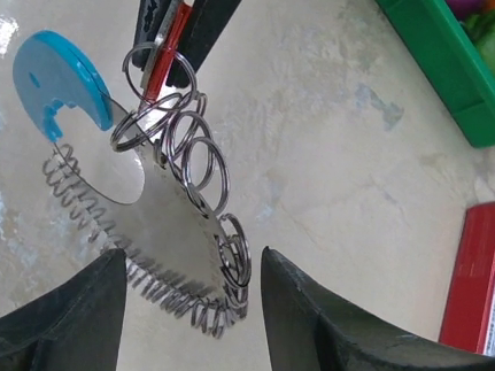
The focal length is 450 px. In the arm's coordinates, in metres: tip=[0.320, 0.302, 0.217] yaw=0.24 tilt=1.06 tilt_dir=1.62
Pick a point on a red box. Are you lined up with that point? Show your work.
Red box: at (494, 263)
Where the gripper would land, going straight down: (107, 267)
Offset right in the picture ≈ 0.340 m
Offset up in the picture ≈ 0.005 m
Picture right, in the arm's axes = (cos(yaw), sin(yaw)) = (cos(0.24), sin(0.24)) = (0.971, 0.238)
Picture up, in the arm's axes = (-sin(yaw), cos(yaw)) = (-0.238, 0.971)
Move = offset right × picture right + offset up × picture up = 0.340 × (0.971, 0.238) + 0.005 × (-0.238, 0.971) = (0.329, 0.086) m
Goal = tip + move = (0.320, 0.302) + (0.329, 0.086) = (0.649, 0.388) m
Distance to move = √(0.329² + 0.086²) = 0.340 m
Lined up (within 0.02 m)? 0.340 ≥ 0.02, so no
